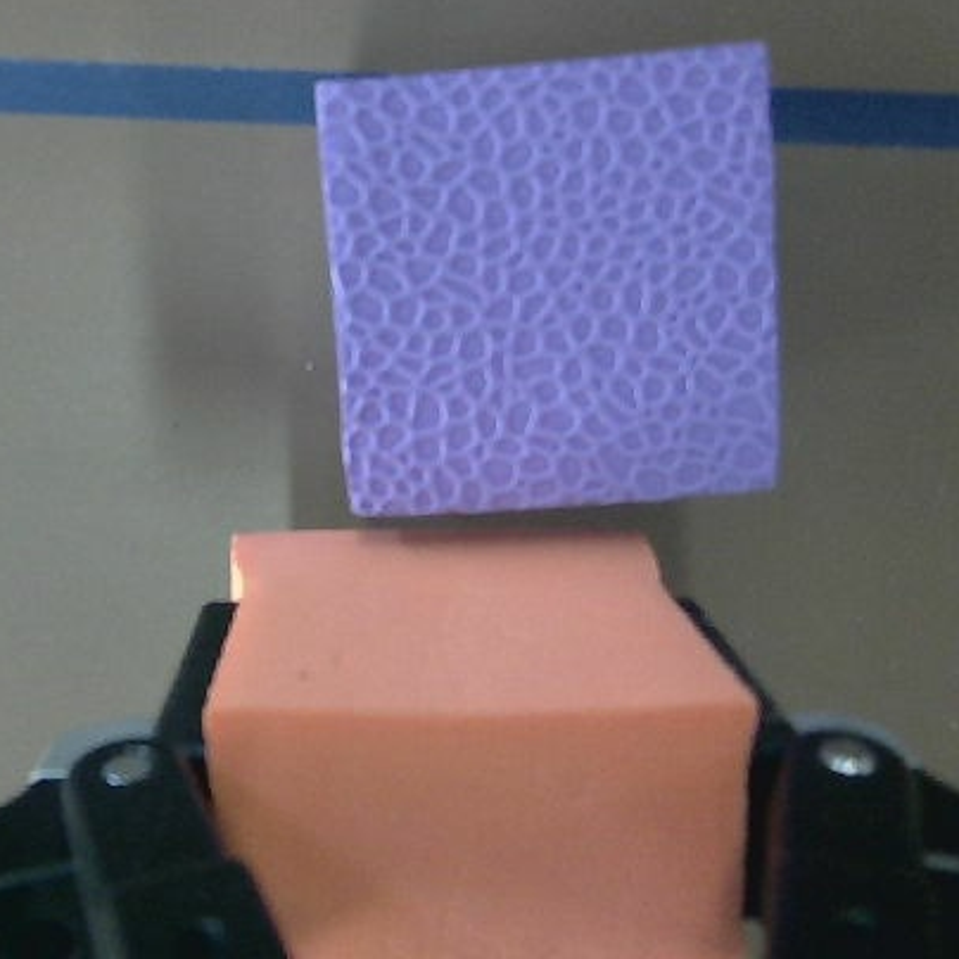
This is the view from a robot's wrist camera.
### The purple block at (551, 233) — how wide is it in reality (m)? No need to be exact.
0.06 m.

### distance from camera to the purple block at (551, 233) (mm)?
144 mm.

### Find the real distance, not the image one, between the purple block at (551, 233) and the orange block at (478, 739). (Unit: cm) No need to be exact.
6 cm.

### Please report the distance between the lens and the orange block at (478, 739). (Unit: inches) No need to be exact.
4 in.

